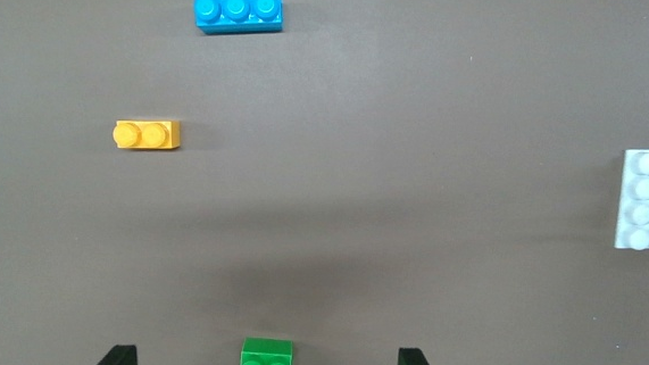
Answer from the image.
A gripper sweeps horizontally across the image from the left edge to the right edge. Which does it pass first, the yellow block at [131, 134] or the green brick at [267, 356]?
The yellow block
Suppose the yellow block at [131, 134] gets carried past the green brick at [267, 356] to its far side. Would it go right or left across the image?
Right
